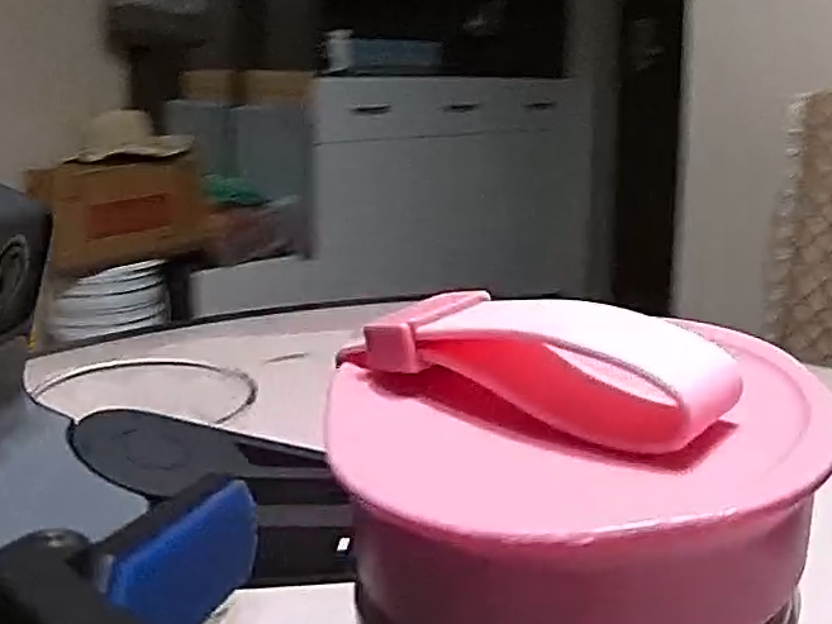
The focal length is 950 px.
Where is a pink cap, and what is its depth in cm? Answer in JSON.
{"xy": [580, 486], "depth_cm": 13.2}
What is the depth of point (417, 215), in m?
2.719
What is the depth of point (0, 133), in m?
2.001
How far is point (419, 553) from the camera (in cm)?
12.9
